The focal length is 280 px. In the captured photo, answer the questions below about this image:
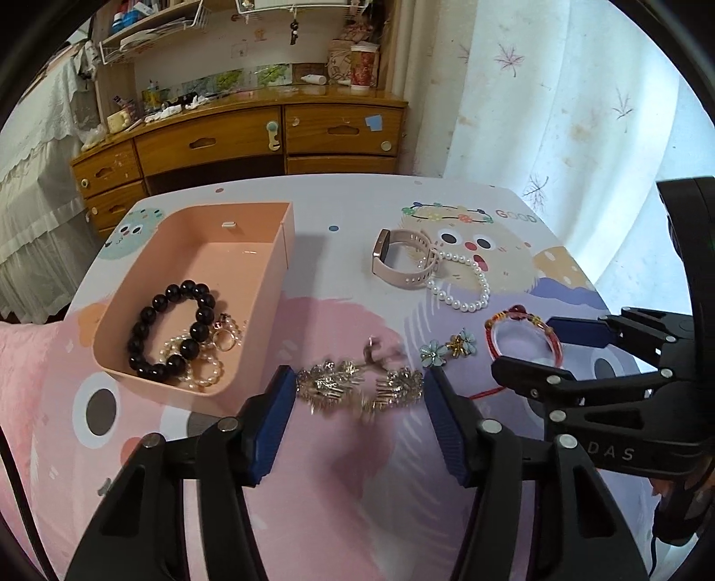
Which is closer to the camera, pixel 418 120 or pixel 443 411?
pixel 443 411

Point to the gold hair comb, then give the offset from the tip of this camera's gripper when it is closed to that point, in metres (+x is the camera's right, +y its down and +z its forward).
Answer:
(359, 389), offset (0.003, 0.022, 0.044)

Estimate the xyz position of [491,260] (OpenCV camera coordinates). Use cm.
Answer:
(14.8, -4.7, 27.3)

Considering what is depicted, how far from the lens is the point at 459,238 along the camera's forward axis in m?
0.292

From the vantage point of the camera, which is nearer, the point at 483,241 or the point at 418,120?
the point at 483,241

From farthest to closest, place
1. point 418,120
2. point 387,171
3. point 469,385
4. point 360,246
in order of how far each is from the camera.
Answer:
point 387,171
point 418,120
point 360,246
point 469,385

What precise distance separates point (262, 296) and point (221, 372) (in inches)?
2.45

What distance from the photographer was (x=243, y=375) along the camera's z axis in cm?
13.9

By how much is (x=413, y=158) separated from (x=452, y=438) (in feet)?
2.559

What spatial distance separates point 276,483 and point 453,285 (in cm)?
21.4

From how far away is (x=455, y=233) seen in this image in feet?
0.978

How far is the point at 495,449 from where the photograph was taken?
0.193ft

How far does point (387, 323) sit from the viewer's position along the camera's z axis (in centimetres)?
21.1

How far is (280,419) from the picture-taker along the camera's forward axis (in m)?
0.088

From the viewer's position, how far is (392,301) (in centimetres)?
22.5

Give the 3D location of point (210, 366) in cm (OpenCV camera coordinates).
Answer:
(-10.3, 4.5, 17.2)

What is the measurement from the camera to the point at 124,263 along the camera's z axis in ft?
0.774

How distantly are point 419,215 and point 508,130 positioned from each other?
28.8cm
